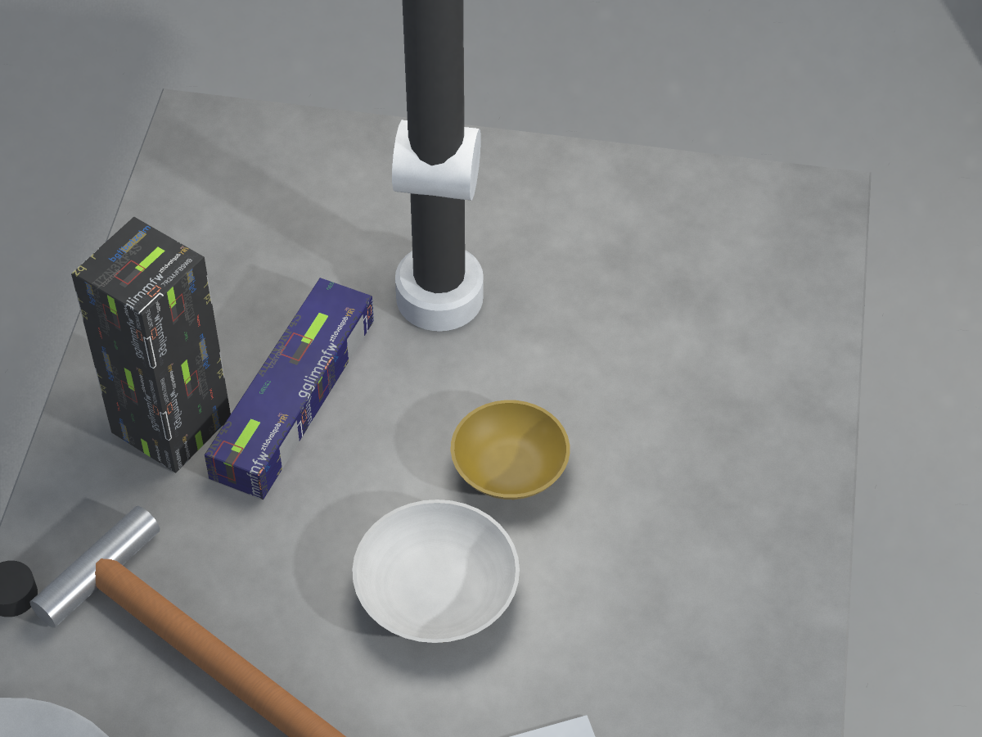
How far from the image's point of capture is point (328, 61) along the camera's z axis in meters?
2.886

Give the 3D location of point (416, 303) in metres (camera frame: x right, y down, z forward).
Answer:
(-0.062, -0.054, 1.595)

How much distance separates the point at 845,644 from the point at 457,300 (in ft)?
1.394

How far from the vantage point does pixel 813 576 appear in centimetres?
147.3

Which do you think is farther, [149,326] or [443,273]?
[443,273]

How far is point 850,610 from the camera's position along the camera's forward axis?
2.309 meters

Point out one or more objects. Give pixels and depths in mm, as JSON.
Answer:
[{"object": "box", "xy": [290, 389], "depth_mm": 1536}]

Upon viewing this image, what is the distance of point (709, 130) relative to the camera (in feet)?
9.195

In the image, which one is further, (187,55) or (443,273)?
(187,55)

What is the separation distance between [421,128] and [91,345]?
301mm

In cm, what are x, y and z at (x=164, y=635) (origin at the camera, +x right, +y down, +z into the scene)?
(-24.2, 19.8, 141.7)

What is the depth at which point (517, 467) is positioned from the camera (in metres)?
1.529

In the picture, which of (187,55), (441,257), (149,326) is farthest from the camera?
(187,55)

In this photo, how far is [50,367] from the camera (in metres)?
2.526

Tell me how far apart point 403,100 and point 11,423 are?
0.771 metres

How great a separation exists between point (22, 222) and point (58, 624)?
4.431 feet

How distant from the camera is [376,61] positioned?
113.65 inches

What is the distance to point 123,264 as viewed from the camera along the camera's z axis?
1.398 metres
